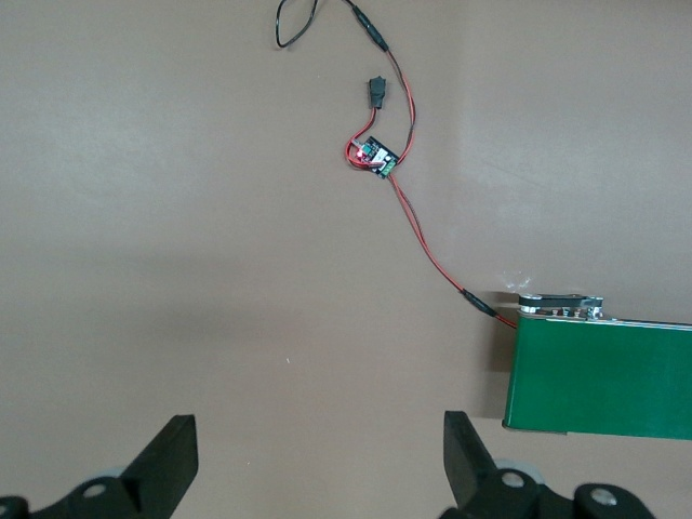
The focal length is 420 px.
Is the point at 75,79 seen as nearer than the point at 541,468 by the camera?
Yes

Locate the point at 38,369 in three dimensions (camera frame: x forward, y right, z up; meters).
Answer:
(0.597, -0.447, -0.151)

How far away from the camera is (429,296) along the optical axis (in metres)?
0.588

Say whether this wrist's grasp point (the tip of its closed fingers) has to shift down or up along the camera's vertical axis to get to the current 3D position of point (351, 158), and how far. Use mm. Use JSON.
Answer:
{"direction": "up", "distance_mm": 203}

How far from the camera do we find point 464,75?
1.793ft

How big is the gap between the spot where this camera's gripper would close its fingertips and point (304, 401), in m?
0.468

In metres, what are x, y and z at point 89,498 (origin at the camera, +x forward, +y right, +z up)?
(0.100, -0.062, -0.056)

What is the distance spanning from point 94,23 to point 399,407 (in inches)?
25.95

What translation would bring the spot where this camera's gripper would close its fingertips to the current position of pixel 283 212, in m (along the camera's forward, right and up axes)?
(0.406, -0.079, 0.133)

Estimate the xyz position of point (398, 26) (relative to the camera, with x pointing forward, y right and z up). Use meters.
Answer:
(0.537, 0.063, 0.307)

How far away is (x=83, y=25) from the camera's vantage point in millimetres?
534

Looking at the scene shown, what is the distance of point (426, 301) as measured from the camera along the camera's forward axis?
23.19 inches

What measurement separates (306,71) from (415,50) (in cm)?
14.5

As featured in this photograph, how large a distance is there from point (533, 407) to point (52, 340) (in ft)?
2.191

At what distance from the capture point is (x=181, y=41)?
1.764ft

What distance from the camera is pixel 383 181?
565 mm

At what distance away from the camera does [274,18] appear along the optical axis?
535 millimetres

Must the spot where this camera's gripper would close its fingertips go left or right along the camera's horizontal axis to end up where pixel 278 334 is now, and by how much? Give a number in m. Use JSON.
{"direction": "left", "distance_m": 0.090}

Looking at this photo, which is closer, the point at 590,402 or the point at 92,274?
the point at 590,402

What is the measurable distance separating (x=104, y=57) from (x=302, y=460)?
618 mm

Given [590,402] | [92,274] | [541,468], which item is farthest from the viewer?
[541,468]

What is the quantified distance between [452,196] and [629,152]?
0.247 metres

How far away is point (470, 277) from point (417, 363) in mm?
145

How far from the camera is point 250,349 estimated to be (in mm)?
596

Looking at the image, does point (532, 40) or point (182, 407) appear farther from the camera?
point (182, 407)

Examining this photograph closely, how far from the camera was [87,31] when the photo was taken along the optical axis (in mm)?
535

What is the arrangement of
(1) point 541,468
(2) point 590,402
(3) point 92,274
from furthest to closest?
(1) point 541,468
(3) point 92,274
(2) point 590,402
